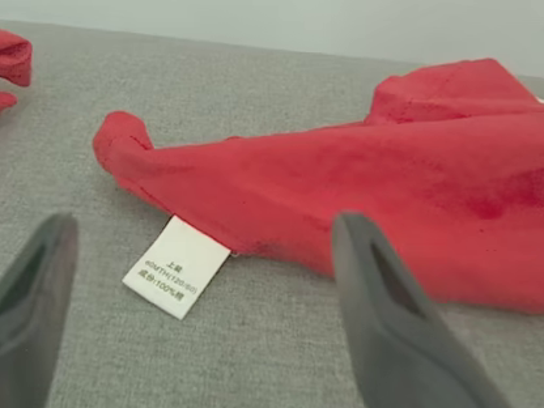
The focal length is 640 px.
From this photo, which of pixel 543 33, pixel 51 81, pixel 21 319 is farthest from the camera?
pixel 543 33

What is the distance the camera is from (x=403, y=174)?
24.9cm

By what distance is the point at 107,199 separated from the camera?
0.27 m

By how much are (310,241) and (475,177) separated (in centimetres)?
7.1

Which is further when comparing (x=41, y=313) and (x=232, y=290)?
(x=232, y=290)

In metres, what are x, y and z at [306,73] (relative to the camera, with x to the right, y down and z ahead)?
(0.022, -0.083, 0.412)

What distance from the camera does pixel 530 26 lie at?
2.039 feet

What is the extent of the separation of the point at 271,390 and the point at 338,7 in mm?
472

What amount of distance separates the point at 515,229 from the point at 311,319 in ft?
0.29

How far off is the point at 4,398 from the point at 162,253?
15.6 centimetres

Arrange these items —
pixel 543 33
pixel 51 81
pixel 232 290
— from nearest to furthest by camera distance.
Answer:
pixel 232 290 < pixel 51 81 < pixel 543 33

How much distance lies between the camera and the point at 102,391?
0.20 metres

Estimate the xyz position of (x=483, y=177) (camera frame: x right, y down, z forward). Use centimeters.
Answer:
(8.1, -1.0, 25.4)

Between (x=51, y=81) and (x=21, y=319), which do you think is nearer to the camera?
(x=21, y=319)

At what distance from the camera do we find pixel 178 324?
0.720 ft

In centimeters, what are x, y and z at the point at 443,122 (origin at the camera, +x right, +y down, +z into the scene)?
(6.8, -3.2, 26.0)

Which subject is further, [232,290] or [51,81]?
[51,81]

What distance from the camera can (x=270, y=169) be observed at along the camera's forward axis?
0.798 feet

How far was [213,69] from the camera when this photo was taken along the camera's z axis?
399mm

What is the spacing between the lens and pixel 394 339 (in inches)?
3.25

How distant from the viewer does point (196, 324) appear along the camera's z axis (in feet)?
0.72

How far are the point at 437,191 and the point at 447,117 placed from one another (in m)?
0.05

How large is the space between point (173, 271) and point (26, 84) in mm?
152
